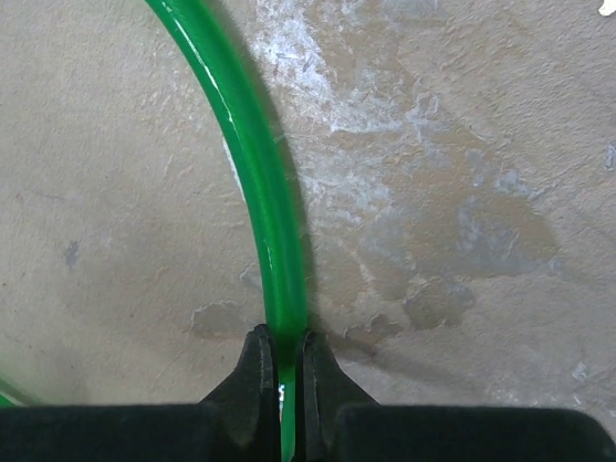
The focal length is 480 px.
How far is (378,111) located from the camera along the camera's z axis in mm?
132

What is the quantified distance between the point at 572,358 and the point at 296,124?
10.2 centimetres

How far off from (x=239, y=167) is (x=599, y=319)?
0.356 ft

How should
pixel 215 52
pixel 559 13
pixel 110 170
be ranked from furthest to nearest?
pixel 110 170 > pixel 215 52 > pixel 559 13

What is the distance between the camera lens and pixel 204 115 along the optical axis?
14.7 cm

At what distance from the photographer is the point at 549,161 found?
0.12 m

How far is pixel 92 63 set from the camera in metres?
0.15

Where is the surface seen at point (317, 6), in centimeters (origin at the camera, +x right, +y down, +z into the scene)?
(0.3, -6.0, 13.0)

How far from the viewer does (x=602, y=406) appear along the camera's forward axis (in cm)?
13.4

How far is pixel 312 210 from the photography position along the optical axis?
0.14 meters

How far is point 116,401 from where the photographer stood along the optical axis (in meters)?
0.18

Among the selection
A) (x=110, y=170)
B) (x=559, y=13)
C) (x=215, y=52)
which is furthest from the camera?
(x=110, y=170)

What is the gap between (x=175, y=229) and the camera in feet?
0.52

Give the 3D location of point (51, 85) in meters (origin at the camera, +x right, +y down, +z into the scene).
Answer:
(-0.086, -0.049, 0.159)

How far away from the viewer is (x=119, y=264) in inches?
6.64

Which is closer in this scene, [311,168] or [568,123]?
[568,123]

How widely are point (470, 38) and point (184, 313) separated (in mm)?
122

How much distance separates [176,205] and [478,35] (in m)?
0.10

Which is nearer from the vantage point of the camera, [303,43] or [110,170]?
[303,43]

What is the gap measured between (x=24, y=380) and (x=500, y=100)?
0.21m

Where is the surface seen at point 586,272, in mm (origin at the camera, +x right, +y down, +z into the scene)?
(73, 11, 127)

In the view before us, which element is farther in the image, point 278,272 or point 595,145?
point 278,272
